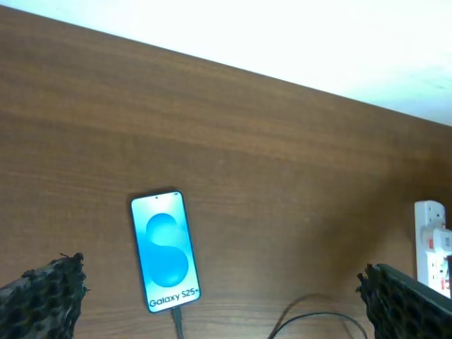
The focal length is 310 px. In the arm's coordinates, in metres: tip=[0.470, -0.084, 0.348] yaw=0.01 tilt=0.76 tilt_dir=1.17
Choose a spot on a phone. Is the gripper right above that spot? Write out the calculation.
Phone: pixel (165, 249)
Where the gripper would land: (134, 248)
Error right in the picture: about 0.040 m
Error up in the picture: about -0.001 m
Picture right, in the arm's axes = (cos(yaw), sin(yaw)) = (cos(0.01), sin(0.01)) = (1.000, 0.010)
Picture up, in the arm's axes = (-sin(yaw), cos(yaw)) = (-0.010, 1.000)
Move = error right * picture right + error up * picture up = 0.040 * (1.000, 0.010) + (-0.001) * (-0.010, 1.000) = (0.040, -0.001) m
Goal = tip + move = (0.470, -0.084) + (0.040, -0.001) = (0.510, -0.085) m
Length of the move = sqrt(0.040^2 + (-0.001)^2) = 0.040 m
Lined up (within 0.02 m)? 0.040 >= 0.02, so no
